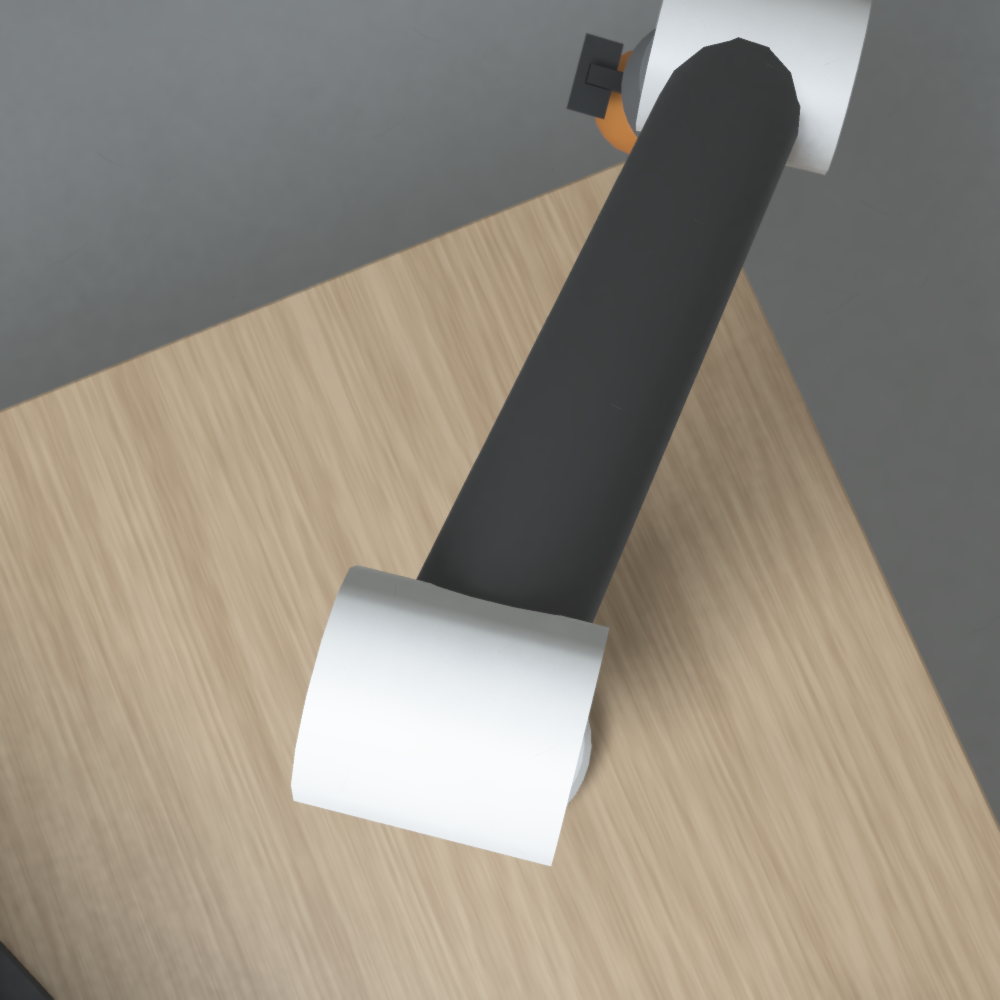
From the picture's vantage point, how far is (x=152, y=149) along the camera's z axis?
2.22 metres

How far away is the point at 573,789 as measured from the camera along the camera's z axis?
1212 mm

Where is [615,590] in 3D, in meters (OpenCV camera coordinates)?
(0.068, 0.053, 1.269)

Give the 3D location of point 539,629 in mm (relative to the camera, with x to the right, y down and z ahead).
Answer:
(13, 42, 704)

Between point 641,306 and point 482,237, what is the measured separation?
50.7cm

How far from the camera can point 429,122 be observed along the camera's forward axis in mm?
2219

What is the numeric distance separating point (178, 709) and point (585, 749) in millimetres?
240

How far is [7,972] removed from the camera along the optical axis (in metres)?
1.22

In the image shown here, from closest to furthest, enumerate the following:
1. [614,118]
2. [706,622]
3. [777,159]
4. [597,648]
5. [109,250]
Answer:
1. [597,648]
2. [777,159]
3. [614,118]
4. [706,622]
5. [109,250]

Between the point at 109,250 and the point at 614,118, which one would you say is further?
the point at 109,250

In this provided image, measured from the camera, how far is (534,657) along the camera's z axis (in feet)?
2.27

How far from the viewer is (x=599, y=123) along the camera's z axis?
118.7 cm

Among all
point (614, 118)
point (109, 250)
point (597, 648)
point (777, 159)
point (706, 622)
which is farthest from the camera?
point (109, 250)

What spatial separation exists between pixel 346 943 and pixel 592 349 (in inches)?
21.38

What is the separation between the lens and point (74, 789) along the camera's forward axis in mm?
1248

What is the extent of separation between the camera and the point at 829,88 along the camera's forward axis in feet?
3.06

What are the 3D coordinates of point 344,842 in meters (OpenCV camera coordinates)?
(-0.089, 0.197, 1.241)

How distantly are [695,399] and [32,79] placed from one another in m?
1.18

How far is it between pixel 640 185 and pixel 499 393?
432 millimetres

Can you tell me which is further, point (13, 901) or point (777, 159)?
point (13, 901)

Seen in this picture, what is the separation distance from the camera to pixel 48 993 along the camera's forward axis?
122.1cm

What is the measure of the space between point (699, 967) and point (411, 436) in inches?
13.85
